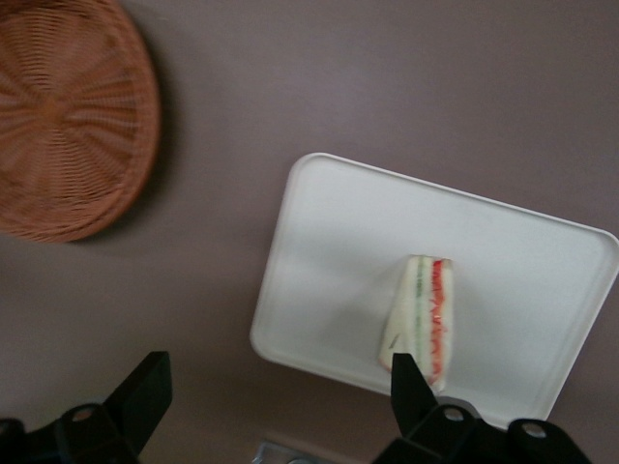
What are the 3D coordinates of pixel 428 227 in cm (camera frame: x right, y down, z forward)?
(13.3, -1.1, 42.9)

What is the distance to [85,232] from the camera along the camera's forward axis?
1.355ft

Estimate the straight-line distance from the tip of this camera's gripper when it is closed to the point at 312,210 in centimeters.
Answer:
28.7

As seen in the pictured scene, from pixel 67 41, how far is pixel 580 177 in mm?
580

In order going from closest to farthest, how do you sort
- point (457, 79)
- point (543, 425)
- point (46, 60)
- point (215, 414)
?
point (543, 425) < point (457, 79) < point (46, 60) < point (215, 414)

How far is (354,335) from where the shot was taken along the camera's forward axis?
46.6 cm

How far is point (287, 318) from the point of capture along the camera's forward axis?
470 millimetres

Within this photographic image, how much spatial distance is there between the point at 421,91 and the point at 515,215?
6.75 inches

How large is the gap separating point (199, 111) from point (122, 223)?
0.562 ft

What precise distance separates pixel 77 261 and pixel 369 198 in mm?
382

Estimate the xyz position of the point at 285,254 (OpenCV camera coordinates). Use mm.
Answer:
(-32, 21, 453)

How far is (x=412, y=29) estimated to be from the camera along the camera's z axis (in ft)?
1.273

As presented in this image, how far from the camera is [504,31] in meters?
0.379

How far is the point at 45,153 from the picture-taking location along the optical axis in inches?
17.51

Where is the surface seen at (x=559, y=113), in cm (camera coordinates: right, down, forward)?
(25.8, -12.9, 38.9)

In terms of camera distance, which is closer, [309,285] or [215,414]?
[309,285]

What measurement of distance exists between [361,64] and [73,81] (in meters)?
0.323

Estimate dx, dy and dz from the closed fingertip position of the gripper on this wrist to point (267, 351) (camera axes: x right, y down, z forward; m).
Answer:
(-0.045, 0.094, 0.315)

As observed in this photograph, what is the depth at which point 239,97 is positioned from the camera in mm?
420

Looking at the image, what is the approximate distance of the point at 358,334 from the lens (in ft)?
1.527

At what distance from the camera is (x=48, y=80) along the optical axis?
0.426 meters

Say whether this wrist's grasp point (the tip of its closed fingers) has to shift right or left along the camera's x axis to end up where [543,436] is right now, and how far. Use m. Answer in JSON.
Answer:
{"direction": "right", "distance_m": 0.069}

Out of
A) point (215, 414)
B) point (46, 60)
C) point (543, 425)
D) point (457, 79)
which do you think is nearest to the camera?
point (543, 425)

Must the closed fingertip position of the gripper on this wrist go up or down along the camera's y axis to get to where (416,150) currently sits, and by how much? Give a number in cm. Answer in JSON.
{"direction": "up", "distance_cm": 14.8}

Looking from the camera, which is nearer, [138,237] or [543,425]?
[543,425]

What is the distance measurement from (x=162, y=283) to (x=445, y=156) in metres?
0.374
